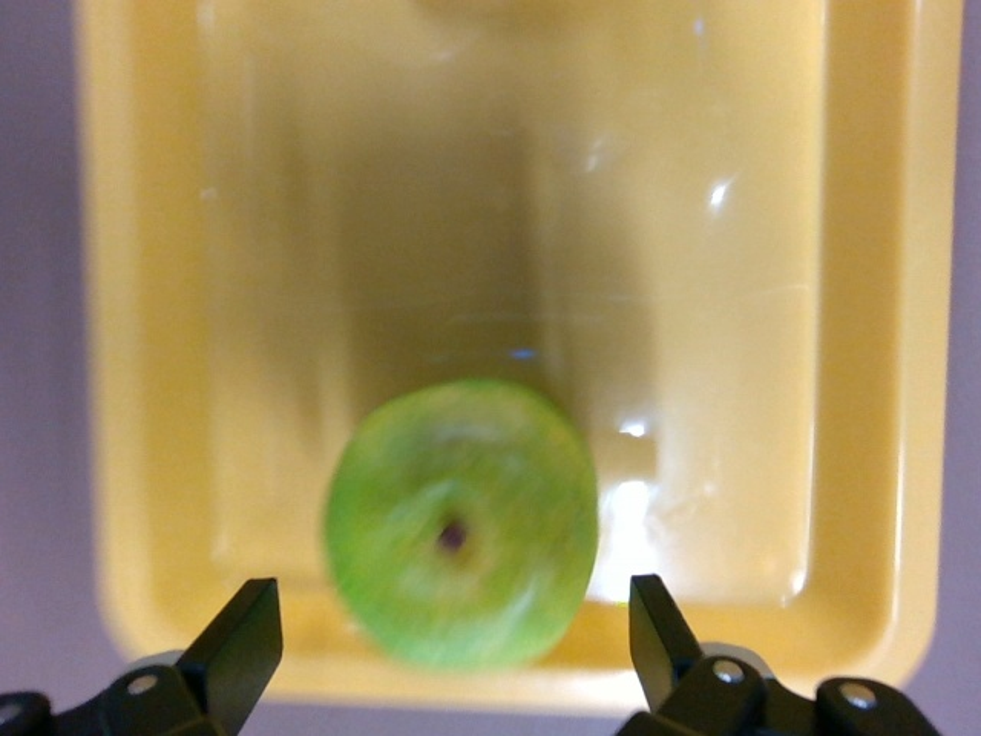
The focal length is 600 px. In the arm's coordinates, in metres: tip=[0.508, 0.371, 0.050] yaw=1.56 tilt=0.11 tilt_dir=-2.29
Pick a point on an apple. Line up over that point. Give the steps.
Apple: pixel (459, 525)
Spot straight below the gripper: (455, 586)
Offset right in the picture ≈ 0.005 m
Offset up in the picture ≈ 0.023 m
Picture right, in the arm's axes = (cos(yaw), sin(yaw)) = (cos(1.56), sin(1.56)) = (0.011, 1.000)
Picture up, in the arm's axes = (-sin(yaw), cos(yaw)) = (-1.000, 0.011)
Move = offset right · picture right + offset up · picture up = 0.005 · (0.011, 1.000) + 0.023 · (-1.000, 0.011) = (-0.023, 0.005) m
Target = tip + move = (0.508, 0.371) + (-0.023, 0.005) = (0.485, 0.376) m
Length of the move = √((-0.023)² + 0.005²) = 0.024 m
Lined up before the move (within 0.02 m)? 0.024 ≥ 0.02, so no
